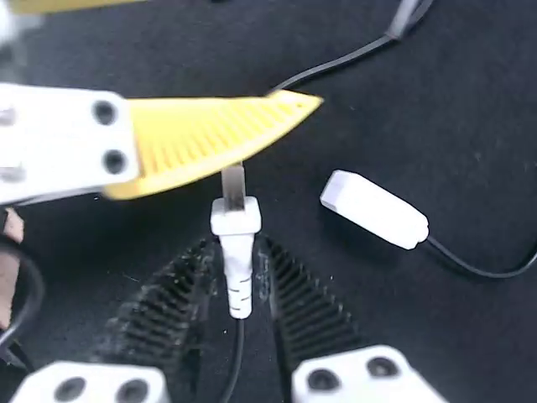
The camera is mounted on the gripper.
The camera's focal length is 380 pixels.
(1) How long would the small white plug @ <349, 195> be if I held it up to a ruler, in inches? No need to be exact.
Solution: 2 in
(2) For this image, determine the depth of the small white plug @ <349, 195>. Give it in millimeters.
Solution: 181 mm
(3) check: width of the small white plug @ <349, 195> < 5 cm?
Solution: Yes
